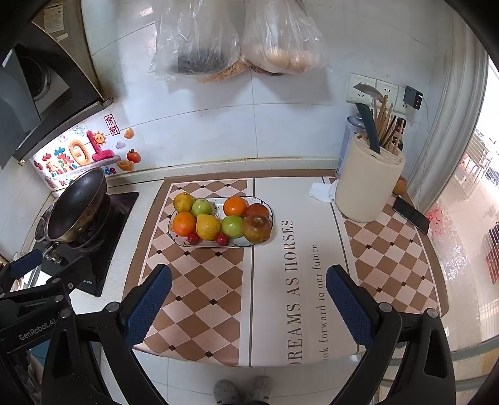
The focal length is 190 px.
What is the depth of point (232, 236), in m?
0.446
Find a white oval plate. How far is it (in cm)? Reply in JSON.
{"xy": [178, 238], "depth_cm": 47.1}
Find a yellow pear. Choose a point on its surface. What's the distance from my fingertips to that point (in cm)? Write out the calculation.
Where the fingertips would meet: pixel (249, 264), depth ≈ 12.9 cm
Yellow pear: pixel (208, 226), depth ≈ 43.4 cm
Ahead = object depth - fingertip depth = 43.4 - 12.9 = 30.5 cm
Right of the fingertips ≈ -9.2 cm
Down from the fingertips ≈ -0.1 cm
Straight-line distance = √(ahead² + right² + down²) = √(30.5² + (-9.2)² + (-0.1)²) = 31.9 cm
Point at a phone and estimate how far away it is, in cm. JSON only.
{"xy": [411, 215], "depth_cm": 45.3}
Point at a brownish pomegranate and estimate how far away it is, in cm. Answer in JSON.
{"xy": [256, 228], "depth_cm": 39.5}
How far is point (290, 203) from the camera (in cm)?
53.8
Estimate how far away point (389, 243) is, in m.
0.419
